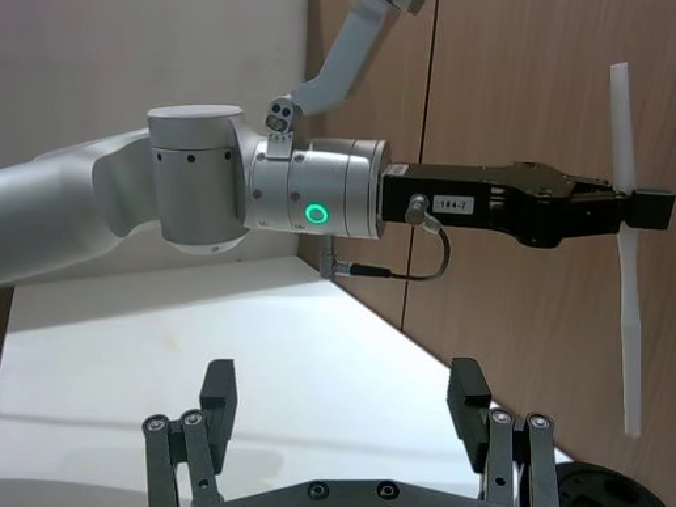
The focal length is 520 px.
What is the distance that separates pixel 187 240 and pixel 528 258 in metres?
0.349

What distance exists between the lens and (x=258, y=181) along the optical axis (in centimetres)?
29.6

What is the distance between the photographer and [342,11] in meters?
0.760

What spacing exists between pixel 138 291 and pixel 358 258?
1.110 ft

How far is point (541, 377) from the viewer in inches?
20.37

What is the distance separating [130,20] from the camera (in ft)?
2.419

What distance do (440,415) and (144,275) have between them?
20.67 inches

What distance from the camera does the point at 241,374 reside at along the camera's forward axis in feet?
1.892

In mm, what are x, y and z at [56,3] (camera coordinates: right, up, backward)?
(-388, 346, -694)

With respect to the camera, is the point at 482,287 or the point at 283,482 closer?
the point at 283,482

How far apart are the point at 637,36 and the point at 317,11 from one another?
536 mm

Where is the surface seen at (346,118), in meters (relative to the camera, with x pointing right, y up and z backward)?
(0.012, 0.202, -0.783)

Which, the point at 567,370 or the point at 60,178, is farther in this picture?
the point at 567,370

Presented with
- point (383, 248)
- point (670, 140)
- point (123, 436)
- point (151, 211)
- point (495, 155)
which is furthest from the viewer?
point (383, 248)

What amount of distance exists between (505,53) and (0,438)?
1.939 ft

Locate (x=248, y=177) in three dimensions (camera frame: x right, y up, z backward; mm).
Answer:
(-52, 44, -297)

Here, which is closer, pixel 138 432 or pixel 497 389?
pixel 138 432

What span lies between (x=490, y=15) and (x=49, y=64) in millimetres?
594

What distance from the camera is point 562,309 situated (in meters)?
0.488

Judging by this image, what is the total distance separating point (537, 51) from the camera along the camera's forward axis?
0.482 meters

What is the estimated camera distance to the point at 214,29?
788mm

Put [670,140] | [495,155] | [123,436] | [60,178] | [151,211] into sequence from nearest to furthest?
[60,178], [151,211], [670,140], [123,436], [495,155]

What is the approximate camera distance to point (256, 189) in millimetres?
297
